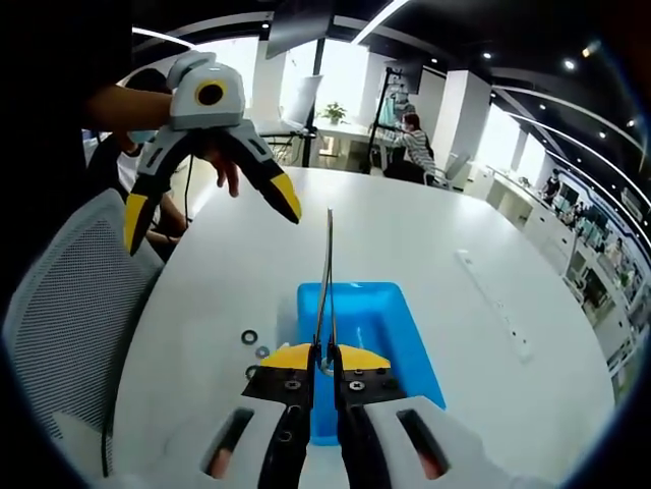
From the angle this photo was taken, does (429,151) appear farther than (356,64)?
No

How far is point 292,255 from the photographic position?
1.136 ft

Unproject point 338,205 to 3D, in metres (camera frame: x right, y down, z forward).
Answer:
(0.027, -0.107, 0.514)

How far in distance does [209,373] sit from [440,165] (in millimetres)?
4333

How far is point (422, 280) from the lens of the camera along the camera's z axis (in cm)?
34.1

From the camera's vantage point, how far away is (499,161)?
131.05 inches

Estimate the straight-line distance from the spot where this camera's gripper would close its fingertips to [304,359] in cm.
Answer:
4.0

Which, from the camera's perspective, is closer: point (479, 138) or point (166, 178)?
point (166, 178)

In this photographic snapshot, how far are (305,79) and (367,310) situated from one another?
0.906 m

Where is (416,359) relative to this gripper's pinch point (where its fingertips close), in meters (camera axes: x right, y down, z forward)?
(0.087, 0.050, 0.060)

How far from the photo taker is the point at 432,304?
0.300m

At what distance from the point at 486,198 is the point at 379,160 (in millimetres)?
1637

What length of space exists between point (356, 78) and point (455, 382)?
4.277 m

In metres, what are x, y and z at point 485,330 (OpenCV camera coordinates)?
(0.259, 0.133, 0.263)

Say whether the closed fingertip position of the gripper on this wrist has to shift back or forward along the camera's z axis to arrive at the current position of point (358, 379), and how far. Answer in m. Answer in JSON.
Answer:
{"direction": "back", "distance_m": 0.051}

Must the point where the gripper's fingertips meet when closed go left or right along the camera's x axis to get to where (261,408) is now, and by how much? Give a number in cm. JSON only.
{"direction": "left", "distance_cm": 2.5}

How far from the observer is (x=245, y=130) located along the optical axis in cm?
19.0

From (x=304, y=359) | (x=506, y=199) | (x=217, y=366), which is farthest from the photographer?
(x=506, y=199)

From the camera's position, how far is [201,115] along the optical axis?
0.482 ft

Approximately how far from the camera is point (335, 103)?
2.592 metres

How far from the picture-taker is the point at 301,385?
68 mm

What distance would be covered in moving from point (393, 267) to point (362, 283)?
13.5 cm

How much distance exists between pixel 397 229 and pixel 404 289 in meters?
0.185

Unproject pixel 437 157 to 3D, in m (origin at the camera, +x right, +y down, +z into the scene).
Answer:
(2.137, -1.770, 3.483)

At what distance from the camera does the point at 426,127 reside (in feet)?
11.156

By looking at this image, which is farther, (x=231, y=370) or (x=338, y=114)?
(x=338, y=114)

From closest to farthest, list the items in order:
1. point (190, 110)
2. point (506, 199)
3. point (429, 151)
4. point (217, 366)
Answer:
point (190, 110), point (217, 366), point (429, 151), point (506, 199)
